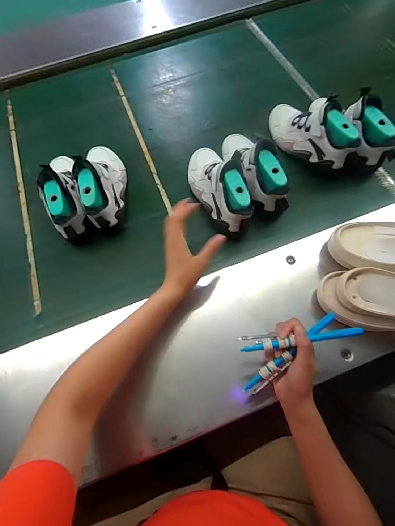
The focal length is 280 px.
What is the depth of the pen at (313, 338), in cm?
39.1
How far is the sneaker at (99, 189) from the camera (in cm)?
59.0
